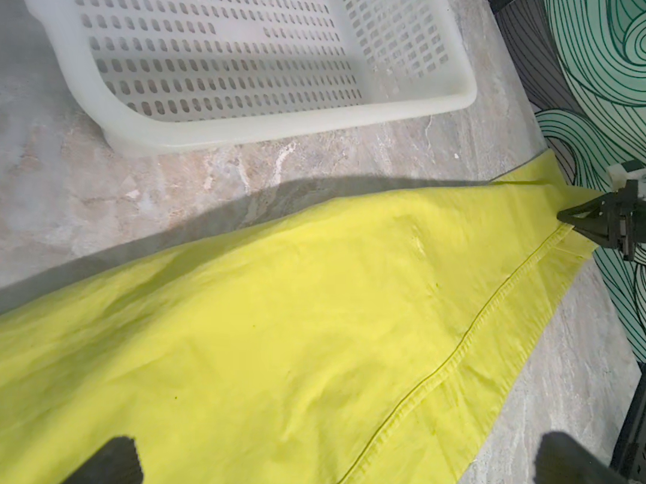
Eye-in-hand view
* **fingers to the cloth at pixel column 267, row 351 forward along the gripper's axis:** 16 centimetres.
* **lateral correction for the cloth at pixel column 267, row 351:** Left.
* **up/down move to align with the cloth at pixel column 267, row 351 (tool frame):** Down 12 centimetres.
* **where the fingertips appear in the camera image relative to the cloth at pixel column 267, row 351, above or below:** Below.
